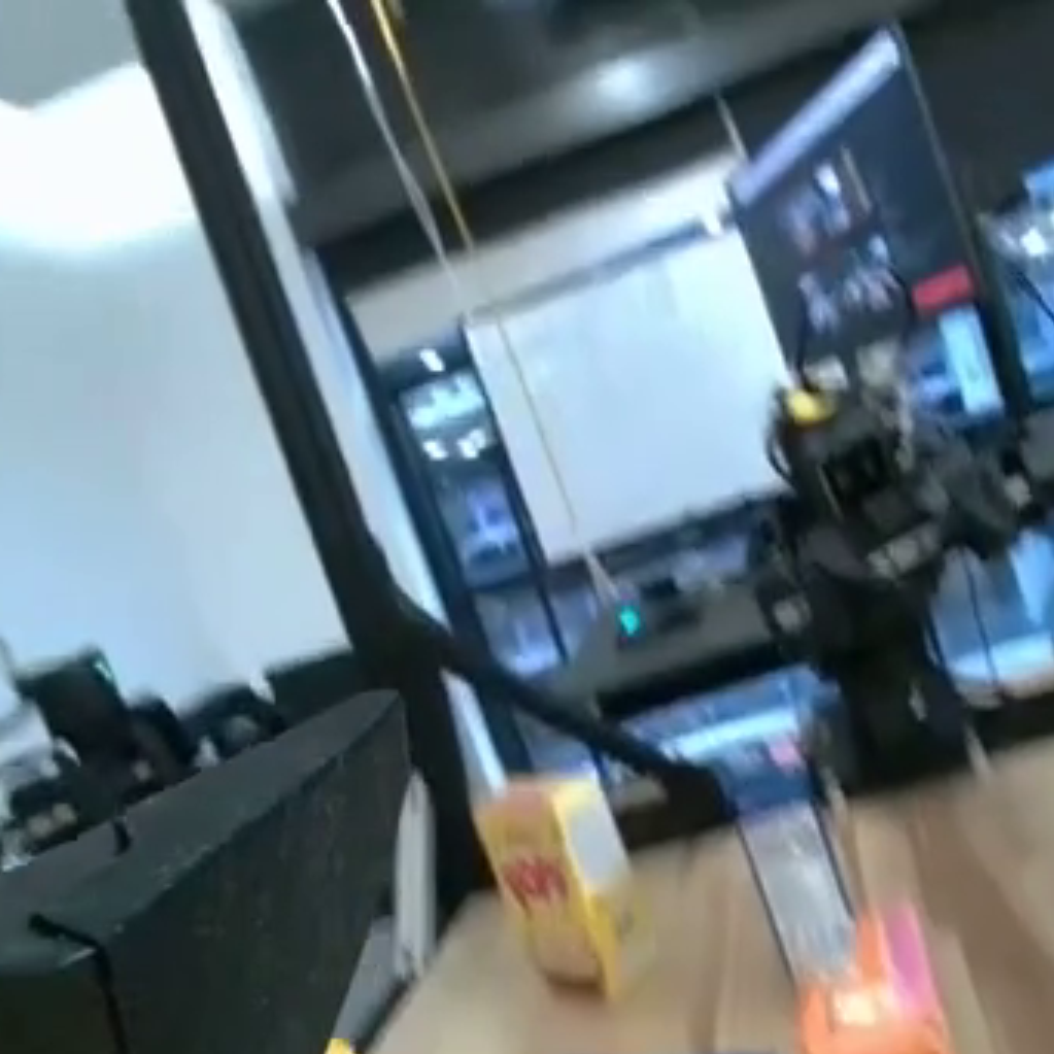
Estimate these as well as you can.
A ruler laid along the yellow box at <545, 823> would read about 13.4 cm.
